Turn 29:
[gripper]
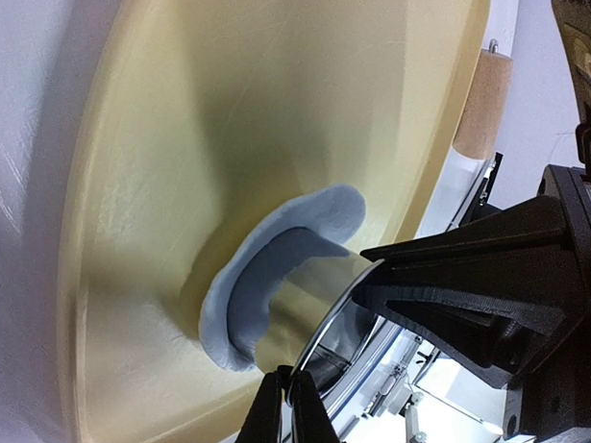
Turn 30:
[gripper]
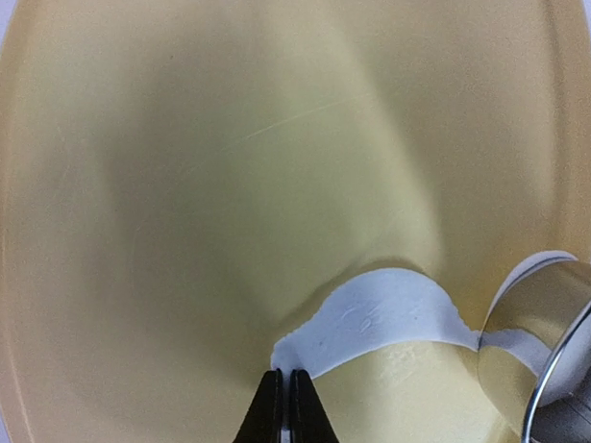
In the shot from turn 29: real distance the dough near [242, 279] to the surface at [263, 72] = 62 mm.
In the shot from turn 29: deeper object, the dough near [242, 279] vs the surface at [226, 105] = The dough near [242, 279].
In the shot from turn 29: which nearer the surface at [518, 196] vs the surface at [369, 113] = The surface at [369, 113].
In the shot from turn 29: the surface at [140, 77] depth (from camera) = 48 mm.
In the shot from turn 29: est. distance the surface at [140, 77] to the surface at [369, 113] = 90 mm.
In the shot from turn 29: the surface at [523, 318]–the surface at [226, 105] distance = 96 mm.
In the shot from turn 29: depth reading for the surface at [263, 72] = 70 mm.
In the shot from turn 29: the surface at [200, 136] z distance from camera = 65 mm.
